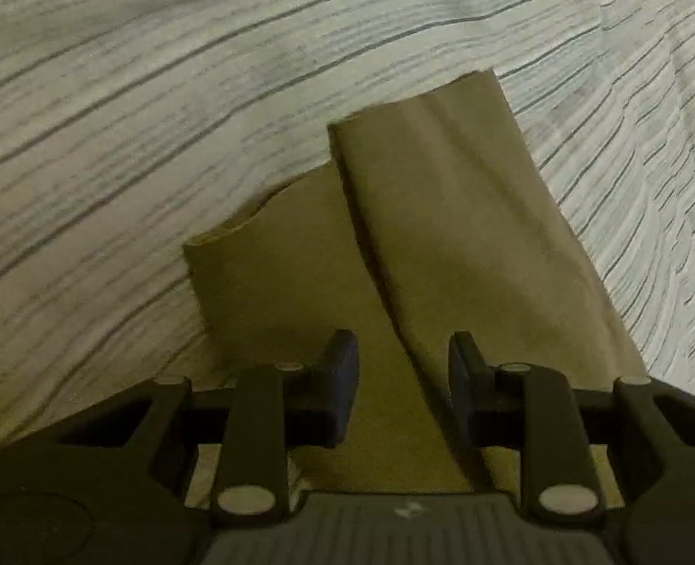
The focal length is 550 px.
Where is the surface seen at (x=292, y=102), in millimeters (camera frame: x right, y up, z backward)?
(-18, 57, -168)

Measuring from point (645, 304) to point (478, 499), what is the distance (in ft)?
0.987

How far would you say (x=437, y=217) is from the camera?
19.4 cm

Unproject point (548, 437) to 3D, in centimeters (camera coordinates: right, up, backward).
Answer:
(3.0, -2.4, -7.6)

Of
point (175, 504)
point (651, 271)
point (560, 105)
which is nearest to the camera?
point (175, 504)

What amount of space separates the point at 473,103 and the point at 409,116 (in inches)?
1.50

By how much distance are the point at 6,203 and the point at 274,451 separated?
0.092 metres

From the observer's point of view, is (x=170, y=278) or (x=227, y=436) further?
(x=170, y=278)

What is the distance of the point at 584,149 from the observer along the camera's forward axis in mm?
275

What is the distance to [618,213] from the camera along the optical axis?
11.59 inches

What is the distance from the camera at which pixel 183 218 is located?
14.7 cm

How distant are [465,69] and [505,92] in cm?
2.9

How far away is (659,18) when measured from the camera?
0.370 metres

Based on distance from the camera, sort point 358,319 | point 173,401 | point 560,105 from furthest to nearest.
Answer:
1. point 560,105
2. point 358,319
3. point 173,401

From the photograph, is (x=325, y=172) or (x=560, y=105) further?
(x=560, y=105)

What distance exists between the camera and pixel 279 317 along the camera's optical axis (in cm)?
16.2

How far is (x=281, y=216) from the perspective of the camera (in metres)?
0.165

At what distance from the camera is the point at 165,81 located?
140 millimetres

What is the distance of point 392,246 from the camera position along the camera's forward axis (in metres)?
0.184

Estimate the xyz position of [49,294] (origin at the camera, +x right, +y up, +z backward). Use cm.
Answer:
(-7.5, -0.5, -12.3)

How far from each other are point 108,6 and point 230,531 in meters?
0.131

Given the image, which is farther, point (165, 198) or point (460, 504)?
point (165, 198)

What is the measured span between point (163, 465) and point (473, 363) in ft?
0.222
